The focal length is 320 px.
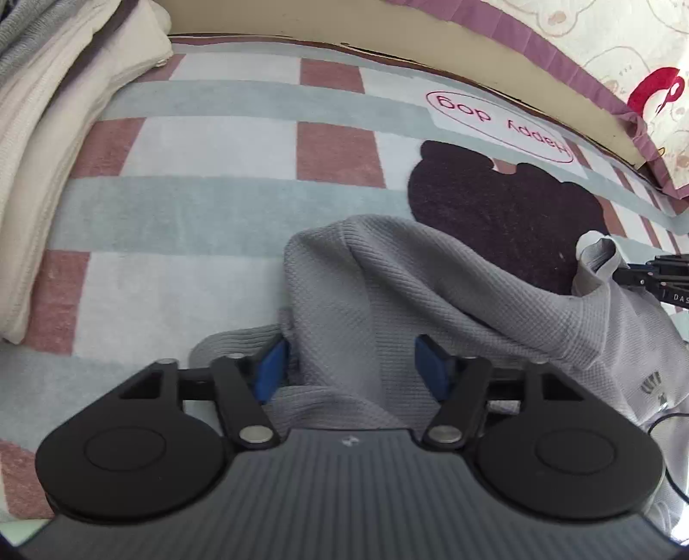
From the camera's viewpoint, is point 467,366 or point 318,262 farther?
point 318,262

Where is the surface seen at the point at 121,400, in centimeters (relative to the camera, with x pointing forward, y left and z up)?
(6.3, 5.9, -3.2)

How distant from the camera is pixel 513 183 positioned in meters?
0.279

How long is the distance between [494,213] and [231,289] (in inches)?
8.38

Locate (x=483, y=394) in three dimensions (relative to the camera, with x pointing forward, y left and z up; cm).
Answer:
(7.7, -3.6, -3.1)

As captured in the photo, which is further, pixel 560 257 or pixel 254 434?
pixel 560 257

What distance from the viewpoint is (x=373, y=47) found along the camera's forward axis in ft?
1.173

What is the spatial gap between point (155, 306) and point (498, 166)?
32.0 cm

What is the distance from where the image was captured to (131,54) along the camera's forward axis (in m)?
0.198

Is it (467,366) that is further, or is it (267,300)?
(267,300)

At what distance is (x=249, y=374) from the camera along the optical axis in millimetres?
96

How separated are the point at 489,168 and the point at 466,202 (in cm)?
7.1

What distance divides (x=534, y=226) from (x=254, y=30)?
39.5 cm

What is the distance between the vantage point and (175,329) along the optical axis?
0.511ft

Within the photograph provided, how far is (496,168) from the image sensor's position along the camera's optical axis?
0.284 m

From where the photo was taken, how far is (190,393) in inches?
3.37

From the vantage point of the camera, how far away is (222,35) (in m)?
0.296

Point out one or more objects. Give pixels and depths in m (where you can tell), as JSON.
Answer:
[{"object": "grey waffle-knit shirt", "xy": [387, 293], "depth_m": 0.165}, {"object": "black cable", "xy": [652, 426]}]
